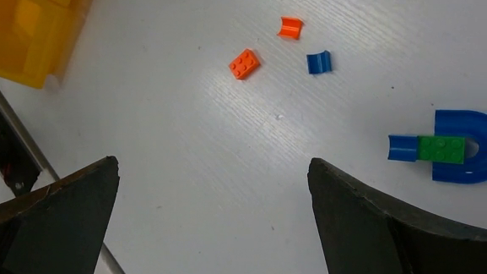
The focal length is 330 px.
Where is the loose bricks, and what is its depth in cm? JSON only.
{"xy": [244, 63], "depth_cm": 29.4}
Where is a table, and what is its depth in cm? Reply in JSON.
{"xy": [201, 178], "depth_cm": 33.5}
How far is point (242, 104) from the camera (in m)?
0.306
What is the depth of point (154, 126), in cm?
36.7
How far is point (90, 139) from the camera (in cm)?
43.1
